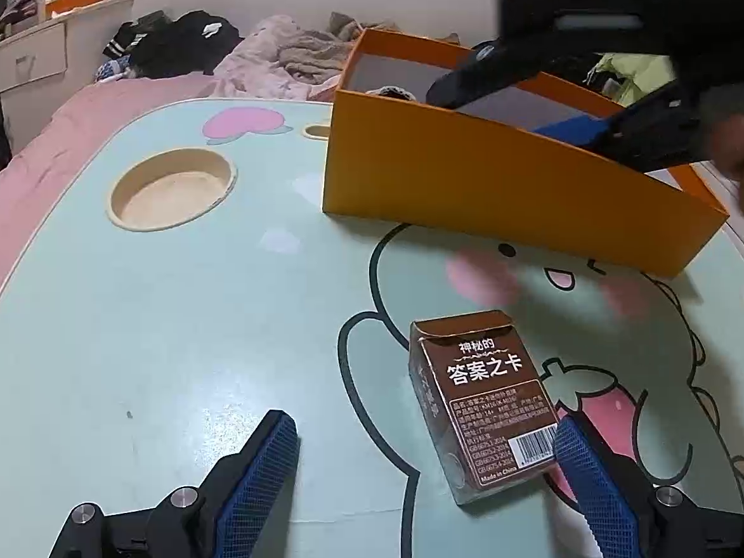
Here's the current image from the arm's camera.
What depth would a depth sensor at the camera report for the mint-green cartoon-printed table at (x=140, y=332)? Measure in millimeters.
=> 125 millimetres
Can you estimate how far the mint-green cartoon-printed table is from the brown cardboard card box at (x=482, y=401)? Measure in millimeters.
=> 133 millimetres
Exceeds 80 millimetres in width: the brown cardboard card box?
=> No
